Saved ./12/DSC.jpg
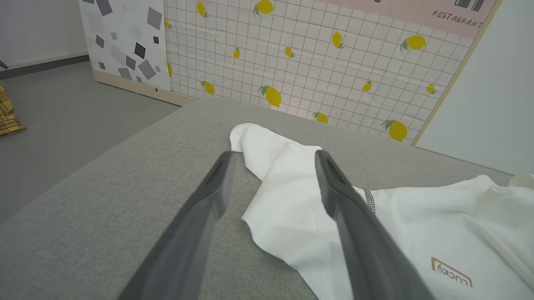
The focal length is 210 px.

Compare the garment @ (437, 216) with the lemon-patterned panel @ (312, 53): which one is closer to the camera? the garment
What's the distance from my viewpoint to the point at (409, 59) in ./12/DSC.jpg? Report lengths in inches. ~30.3 inches
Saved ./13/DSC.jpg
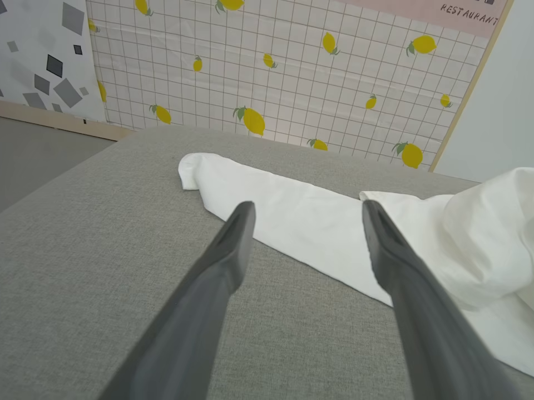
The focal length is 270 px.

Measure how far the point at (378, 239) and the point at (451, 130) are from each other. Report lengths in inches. ~40.1 inches
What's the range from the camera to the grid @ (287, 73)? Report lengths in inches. ~34.2 inches
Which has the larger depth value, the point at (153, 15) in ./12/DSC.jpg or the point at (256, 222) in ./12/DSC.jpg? the point at (153, 15) in ./12/DSC.jpg
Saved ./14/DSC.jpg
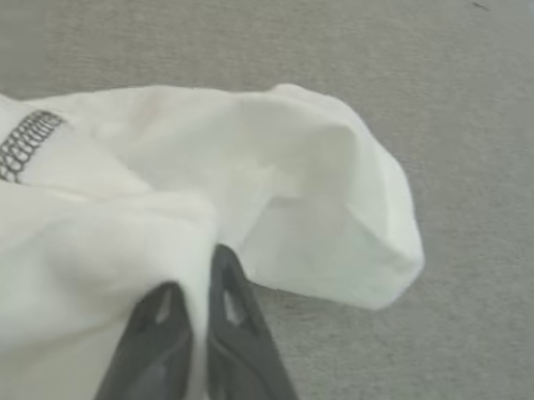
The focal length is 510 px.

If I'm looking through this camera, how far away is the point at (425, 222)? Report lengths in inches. ~9.8 inches
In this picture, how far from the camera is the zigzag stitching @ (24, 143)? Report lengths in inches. ~5.0 inches
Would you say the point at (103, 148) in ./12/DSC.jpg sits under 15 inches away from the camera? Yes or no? no
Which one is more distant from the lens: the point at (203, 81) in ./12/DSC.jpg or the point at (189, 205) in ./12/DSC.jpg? the point at (203, 81) in ./12/DSC.jpg
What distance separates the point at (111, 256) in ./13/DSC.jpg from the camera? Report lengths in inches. ~9.5 inches
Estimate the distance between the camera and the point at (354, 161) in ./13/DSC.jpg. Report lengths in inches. ~17.4 inches
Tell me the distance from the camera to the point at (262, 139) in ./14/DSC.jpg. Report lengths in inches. ~6.3 inches
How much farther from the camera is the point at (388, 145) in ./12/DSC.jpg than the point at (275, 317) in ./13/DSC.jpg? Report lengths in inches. 8.3 inches
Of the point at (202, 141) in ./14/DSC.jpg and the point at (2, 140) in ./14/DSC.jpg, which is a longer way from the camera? the point at (202, 141) in ./14/DSC.jpg
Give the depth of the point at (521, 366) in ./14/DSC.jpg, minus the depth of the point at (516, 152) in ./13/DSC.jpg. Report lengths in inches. -28.5 inches
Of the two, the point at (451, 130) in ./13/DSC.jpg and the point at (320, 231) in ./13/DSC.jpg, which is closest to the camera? the point at (320, 231) in ./13/DSC.jpg
